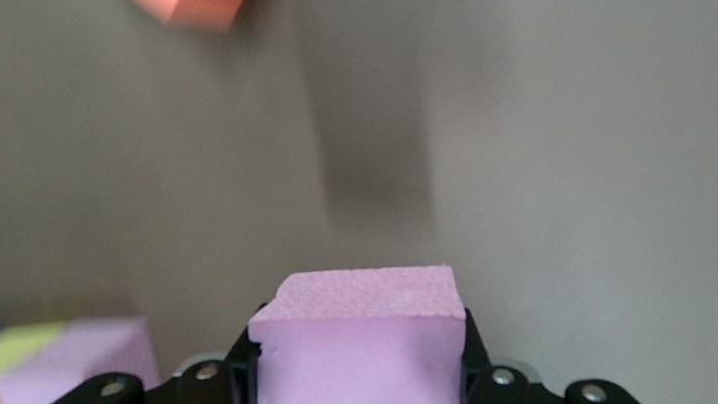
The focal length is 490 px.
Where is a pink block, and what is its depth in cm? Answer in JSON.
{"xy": [360, 363], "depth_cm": 12.9}
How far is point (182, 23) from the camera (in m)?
0.29
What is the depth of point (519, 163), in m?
0.27
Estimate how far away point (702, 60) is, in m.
0.24
